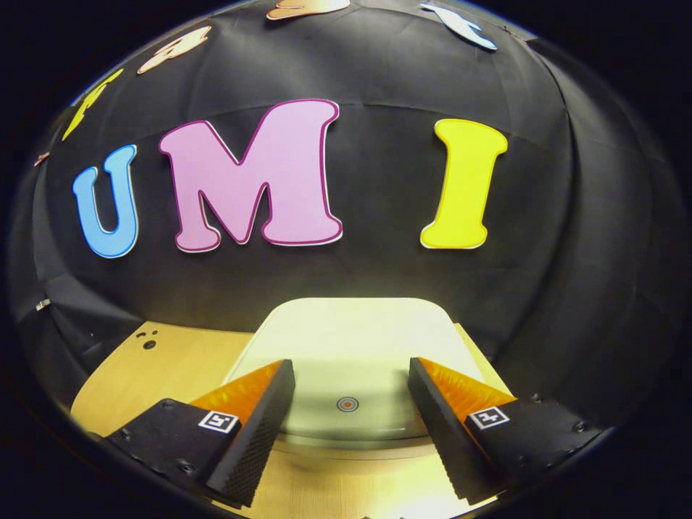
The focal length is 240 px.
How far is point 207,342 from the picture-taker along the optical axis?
0.554 meters

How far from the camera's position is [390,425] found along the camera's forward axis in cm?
10.9

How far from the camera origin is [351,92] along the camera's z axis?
28.9 centimetres

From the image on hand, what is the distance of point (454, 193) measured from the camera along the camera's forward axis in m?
0.378

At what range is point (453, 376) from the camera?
11.0 cm

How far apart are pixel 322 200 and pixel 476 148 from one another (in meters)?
0.307

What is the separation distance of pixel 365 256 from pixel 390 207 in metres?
0.117

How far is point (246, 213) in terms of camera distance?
38.4 cm

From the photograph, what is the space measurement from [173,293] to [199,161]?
15.47 inches

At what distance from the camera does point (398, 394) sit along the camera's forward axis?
0.134m

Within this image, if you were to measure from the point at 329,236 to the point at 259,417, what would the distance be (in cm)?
36.7

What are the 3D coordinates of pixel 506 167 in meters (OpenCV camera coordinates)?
(0.322, -0.214, 0.349)

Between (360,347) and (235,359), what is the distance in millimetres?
472

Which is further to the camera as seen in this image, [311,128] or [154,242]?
[154,242]

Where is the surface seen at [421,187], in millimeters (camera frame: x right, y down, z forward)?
(132, -145, 375)

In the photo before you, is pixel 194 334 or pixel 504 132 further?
pixel 194 334

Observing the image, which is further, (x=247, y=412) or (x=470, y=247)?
(x=470, y=247)

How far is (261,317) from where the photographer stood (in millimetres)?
537

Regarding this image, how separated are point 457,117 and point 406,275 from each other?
0.376 meters

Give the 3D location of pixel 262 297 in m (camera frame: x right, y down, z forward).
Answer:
(-0.188, 0.096, 0.495)

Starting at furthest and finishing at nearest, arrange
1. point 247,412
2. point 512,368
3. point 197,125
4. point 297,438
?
1. point 512,368
2. point 197,125
3. point 297,438
4. point 247,412

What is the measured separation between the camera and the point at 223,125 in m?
0.298

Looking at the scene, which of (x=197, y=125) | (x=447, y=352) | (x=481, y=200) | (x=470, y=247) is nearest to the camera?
(x=447, y=352)
